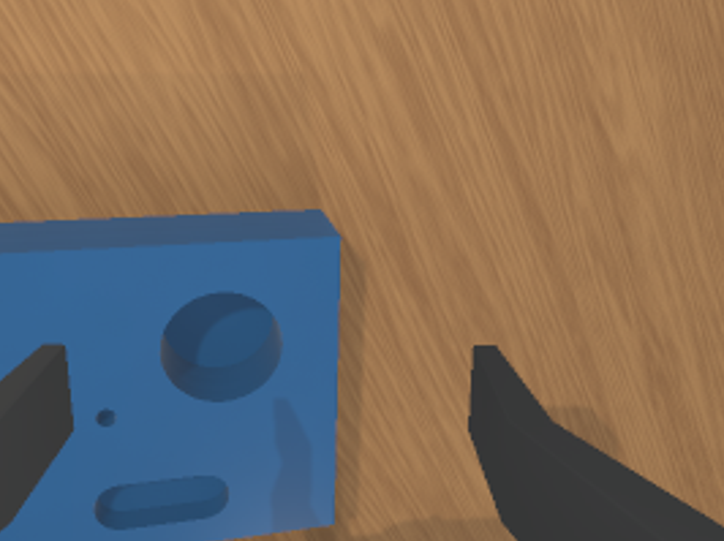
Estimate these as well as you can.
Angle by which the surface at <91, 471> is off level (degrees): 0
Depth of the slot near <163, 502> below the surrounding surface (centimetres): 1.0
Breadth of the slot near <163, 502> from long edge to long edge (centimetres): 1.8
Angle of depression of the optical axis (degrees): 64
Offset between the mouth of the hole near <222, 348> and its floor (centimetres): 2.4
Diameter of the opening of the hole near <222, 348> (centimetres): 4.0
